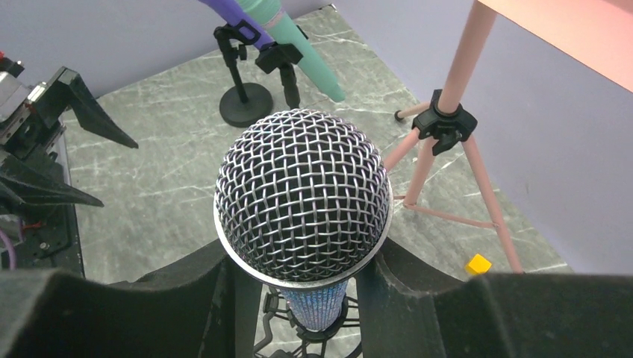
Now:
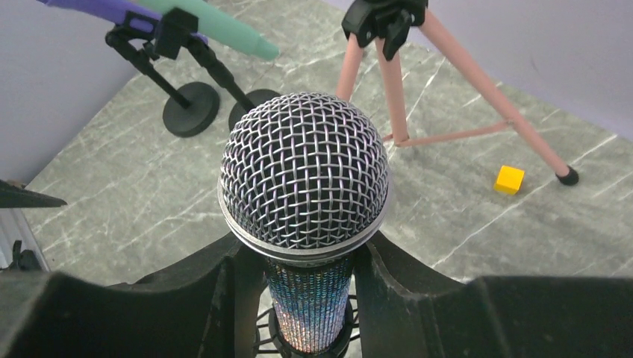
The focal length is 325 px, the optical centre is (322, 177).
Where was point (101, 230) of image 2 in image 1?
[130, 173]
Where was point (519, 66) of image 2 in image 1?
[516, 183]
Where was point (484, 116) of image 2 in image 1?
[477, 210]
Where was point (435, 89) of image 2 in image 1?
[448, 173]
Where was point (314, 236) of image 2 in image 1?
moved
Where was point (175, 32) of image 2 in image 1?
[279, 56]
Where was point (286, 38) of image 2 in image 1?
[346, 81]
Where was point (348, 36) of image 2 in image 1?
[413, 128]
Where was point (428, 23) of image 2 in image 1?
[468, 140]
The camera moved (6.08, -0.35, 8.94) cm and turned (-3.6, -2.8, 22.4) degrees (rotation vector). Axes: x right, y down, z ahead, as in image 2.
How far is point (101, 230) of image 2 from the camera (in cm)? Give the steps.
Same point in image 1: (130, 173)
Lens distortion: small
Corrected for the turn = (130, 173) rotated by (3.6, 2.8, -22.4) degrees = (160, 222)
Parallax in x = 160 - 101 = 59 px
Pixels from centre = 160 - 322 = -162 px
Depth = (focal length · move right - pixels from centre · move ahead) / parallax = (325 · 6.08 - (-162) · 8.94) / 59 = (1976 - (-1448.28)) / 59 = 3424.28 / 59 = 58.0 cm
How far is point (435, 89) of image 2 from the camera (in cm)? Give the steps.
Same point in image 1: (448, 173)
Lens distortion: small
Corrected for the turn = (448, 173) rotated by (3.6, 2.8, -22.4) degrees = (452, 101)
Parallax in x = 452 - 435 = 17 px
Pixels from centre = 452 - 322 = 130 px
Depth = (focal length · move right - pixels from centre · move ahead) / parallax = (325 · 6.08 - 130 · 8.94) / 17 = (1976 - 1162.2) / 17 = 813.8 / 17 = 47.9 cm
